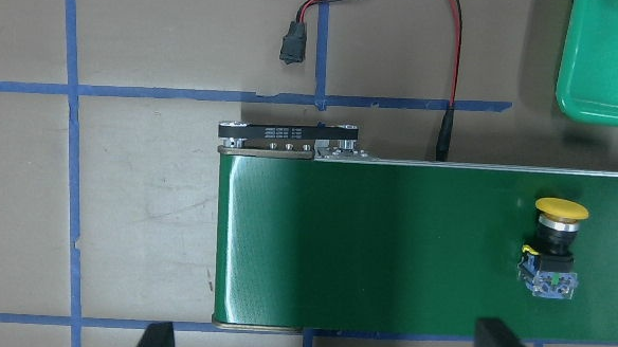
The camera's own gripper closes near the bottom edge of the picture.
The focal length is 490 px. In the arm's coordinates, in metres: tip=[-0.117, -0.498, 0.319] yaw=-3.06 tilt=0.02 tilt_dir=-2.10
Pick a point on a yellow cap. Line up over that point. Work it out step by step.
Yellow cap: at (558, 208)
Where the gripper would land: (296, 193)
Error right in the picture ≈ 0.213 m
Error up in the picture ≈ -0.015 m
Picture right, in the arm's axes = (cos(yaw), sin(yaw)) = (cos(-3.06), sin(-3.06)) = (-0.997, -0.082)
Picture up, in the arm's axes = (-sin(yaw), cos(yaw)) = (0.082, -0.997)
Move = error right × picture right + error up × picture up = 0.213 × (-0.997, -0.082) + (-0.015) × (0.082, -0.997) = (-0.214, -0.003) m
Target = tip + move = (-0.117, -0.498) + (-0.214, -0.003) = (-0.331, -0.501) m
Length of the move = √((-0.214)² + (-0.003)²) = 0.214 m
Already lined up (within 0.02 m)? 0.214 ≥ 0.02, so no
